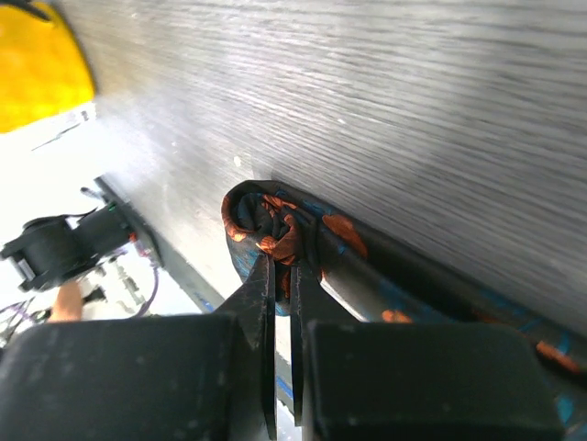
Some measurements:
**Which one is farther, camera-wise: the surface at (455, 227) or the surface at (357, 218)?**
the surface at (357, 218)

**What is the depth value of the surface at (280, 293)?**
about 13.1 cm

**Between the surface at (376, 170) and the surface at (164, 175), which is further from where the shot was taken?**
the surface at (164, 175)

**Estimate the distance between the camera and the surface at (499, 27).**
about 7.0 cm

**How far do you reckon the surface at (376, 170) is from the surface at (357, 218)?**
about 2.5 cm

**How far is the surface at (571, 297) from me, looking through this camera?**
about 8.7 cm

